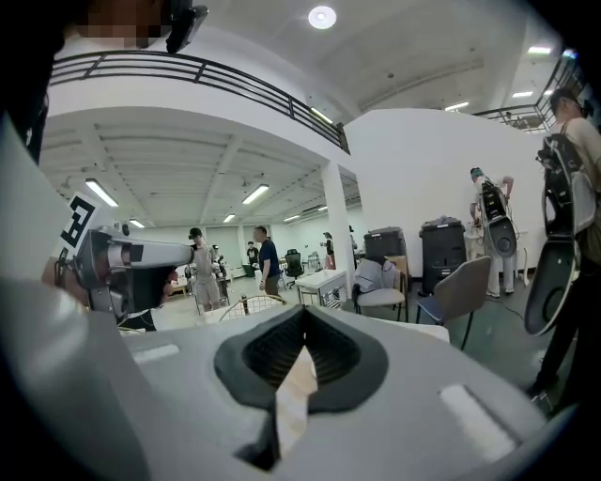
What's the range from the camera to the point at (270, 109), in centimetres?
144.2 centimetres

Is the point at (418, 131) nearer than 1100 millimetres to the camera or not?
No

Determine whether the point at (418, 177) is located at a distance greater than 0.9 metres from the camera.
Yes

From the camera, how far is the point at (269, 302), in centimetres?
134.9 centimetres

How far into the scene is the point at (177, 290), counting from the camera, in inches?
139.6 inches

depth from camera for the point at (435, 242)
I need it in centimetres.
138.2 centimetres

